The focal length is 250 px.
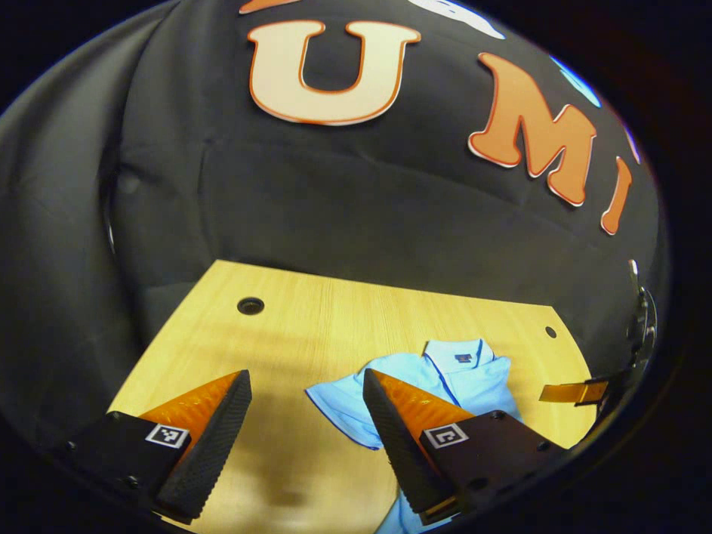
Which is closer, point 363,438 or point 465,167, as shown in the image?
point 363,438

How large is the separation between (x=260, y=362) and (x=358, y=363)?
0.166 metres

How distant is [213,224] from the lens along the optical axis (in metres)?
0.471

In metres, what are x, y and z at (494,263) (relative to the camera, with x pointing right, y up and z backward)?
(0.356, 0.010, -0.545)

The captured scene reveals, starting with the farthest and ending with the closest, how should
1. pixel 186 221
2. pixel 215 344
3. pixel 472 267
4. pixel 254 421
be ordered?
1. pixel 472 267
2. pixel 186 221
3. pixel 215 344
4. pixel 254 421

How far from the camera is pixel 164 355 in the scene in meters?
0.283

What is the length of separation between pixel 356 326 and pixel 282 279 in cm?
21.8

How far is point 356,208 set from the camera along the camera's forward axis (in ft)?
1.515

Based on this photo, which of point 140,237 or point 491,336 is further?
point 491,336

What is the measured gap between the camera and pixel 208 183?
1.332 feet

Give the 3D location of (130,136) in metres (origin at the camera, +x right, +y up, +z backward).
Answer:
(-0.404, 0.297, -0.235)

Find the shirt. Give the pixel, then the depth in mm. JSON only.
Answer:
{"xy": [458, 371], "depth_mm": 398}

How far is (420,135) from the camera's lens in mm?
356

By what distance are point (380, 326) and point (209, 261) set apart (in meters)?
0.450

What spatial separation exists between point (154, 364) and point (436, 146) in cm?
64.4

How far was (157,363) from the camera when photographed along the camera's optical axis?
0.264m

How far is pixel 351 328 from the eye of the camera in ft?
1.520

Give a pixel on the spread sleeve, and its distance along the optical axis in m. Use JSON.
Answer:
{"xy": [337, 405], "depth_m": 0.303}

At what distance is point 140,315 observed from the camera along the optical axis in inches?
16.27
